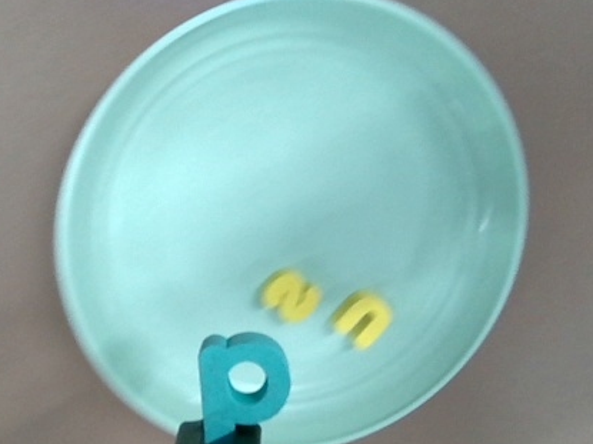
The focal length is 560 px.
Q: Estimate how far from the lens the green plate at pixel 157,169 is. Answer in inches. Just the number.
A: 8.8
Q: Relative to the camera, is point 442,426 farther off than point 273,143?
A: yes
Q: Depth reading at point 205,113? Answer in inches. Just the number.
A: 8.8
Q: Depth estimate for point 385,116, please. Answer in inches. Just the number.
A: 9.7
Q: Looking at this photo, would you say point 333,349 is nearer to the camera than point 57,89?
A: no
Q: dist the green plate at pixel 157,169 to point 57,89? Answer in inches. Just the number.
A: 1.9
